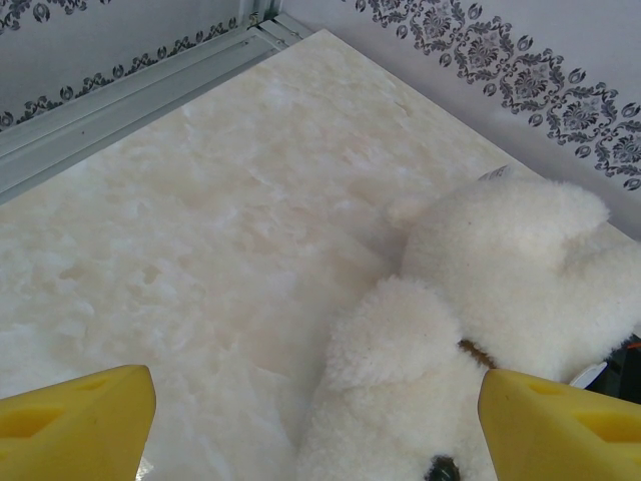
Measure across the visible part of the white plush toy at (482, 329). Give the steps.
True span ≈ 15.5 cm
Endpoints: (333, 329), (632, 329)
Span in pixels = 632 - 333 = 299 px
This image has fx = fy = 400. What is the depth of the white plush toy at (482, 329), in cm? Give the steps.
Distance = focal length · true span / span in pixels = 400 · 15.5 / 299 = 20.7 cm
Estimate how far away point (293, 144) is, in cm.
37.1
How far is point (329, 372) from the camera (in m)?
0.189
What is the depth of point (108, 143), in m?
0.334
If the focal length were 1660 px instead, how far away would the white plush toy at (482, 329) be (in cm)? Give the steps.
Distance = focal length · true span / span in pixels = 1660 · 15.5 / 299 = 86.1 cm
